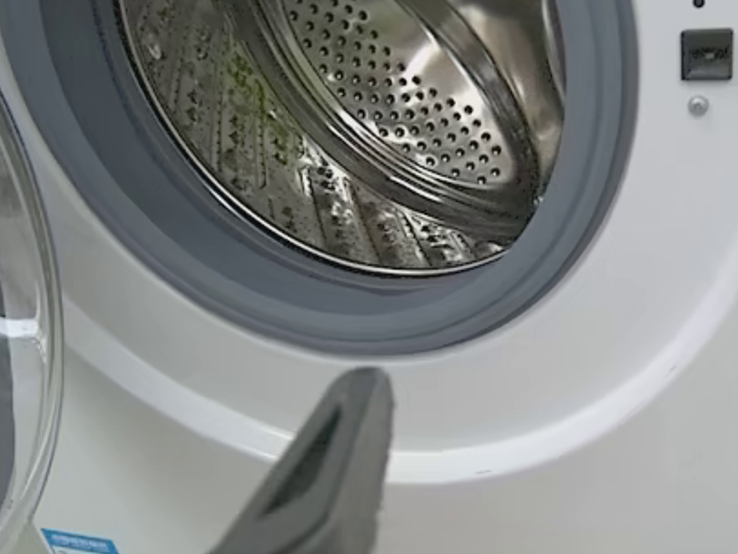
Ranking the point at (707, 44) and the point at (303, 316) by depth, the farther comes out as the point at (303, 316).
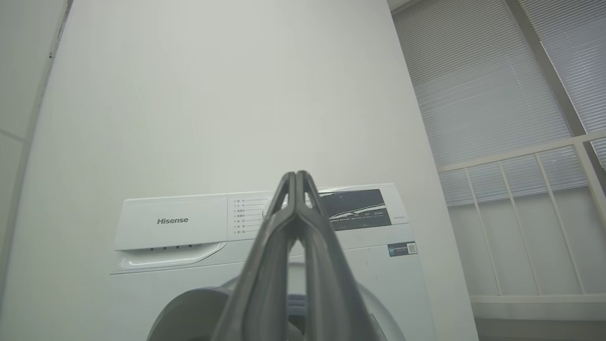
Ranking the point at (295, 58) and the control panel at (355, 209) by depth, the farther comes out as the point at (295, 58).
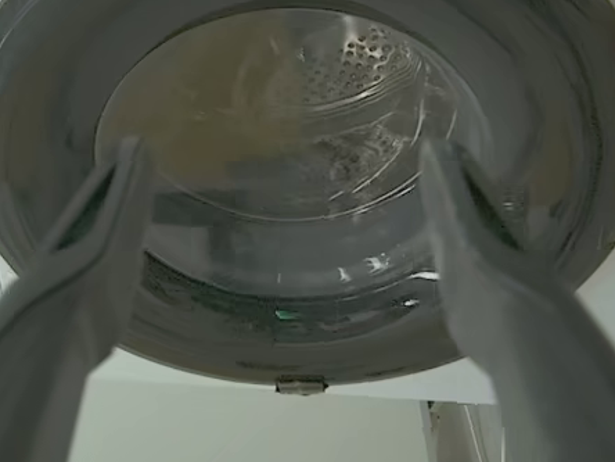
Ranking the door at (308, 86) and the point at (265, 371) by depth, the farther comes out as the point at (265, 371).
